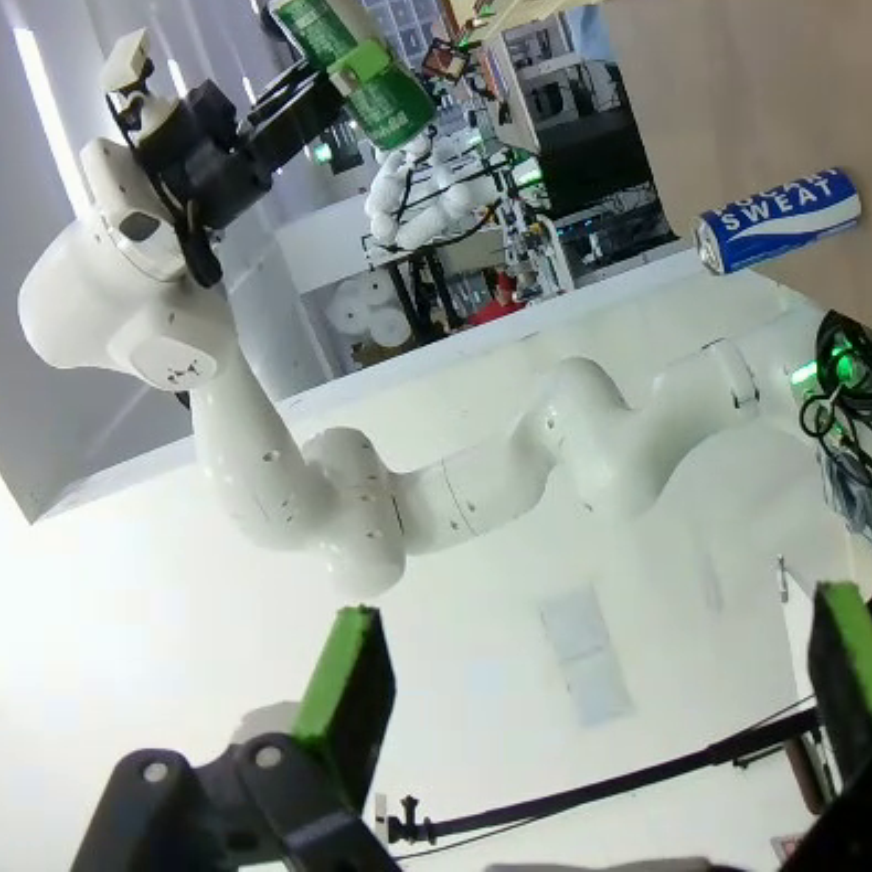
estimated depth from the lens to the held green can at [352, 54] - 49 cm
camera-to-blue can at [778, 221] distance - 60 cm
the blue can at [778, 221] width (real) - 5 cm
